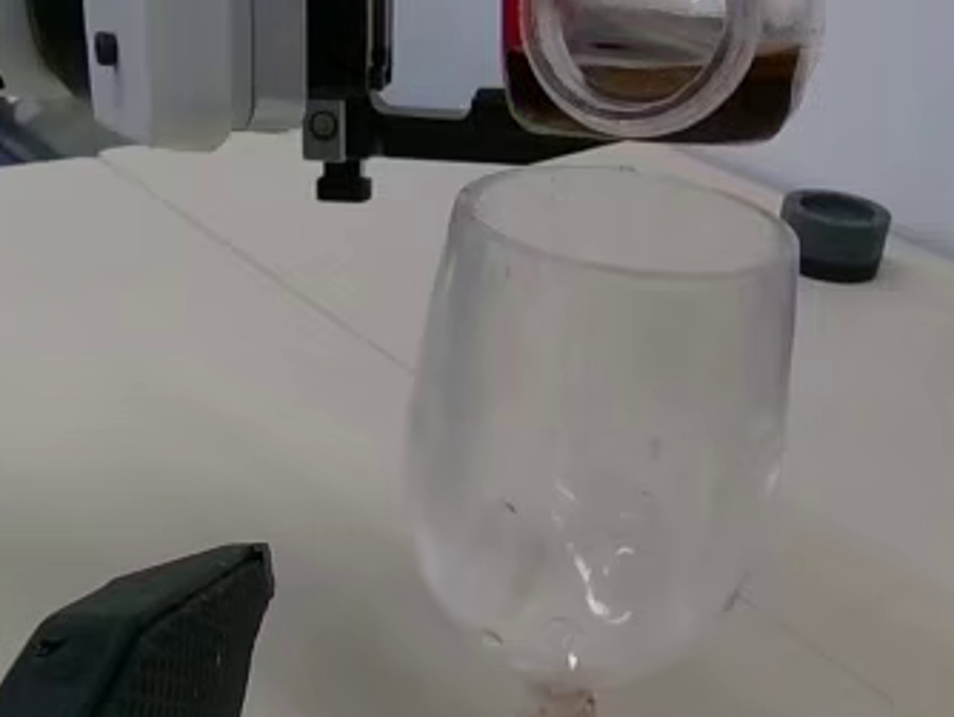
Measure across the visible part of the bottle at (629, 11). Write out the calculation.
Real size ≈ 5.3 cm
Endpoints: (504, 11), (821, 11)
Size in pixels = 821 - 504 = 317 px
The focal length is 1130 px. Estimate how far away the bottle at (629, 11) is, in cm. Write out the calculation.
Distance = focal length · real size / size in pixels = 1130 · 5.3 / 317 = 18.9 cm
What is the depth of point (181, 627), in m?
0.081
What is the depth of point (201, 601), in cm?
8.5
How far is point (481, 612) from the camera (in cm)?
19.9
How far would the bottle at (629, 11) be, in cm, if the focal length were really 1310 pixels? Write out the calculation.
Distance = focal length · real size / size in pixels = 1310 · 5.3 / 317 = 21.9 cm
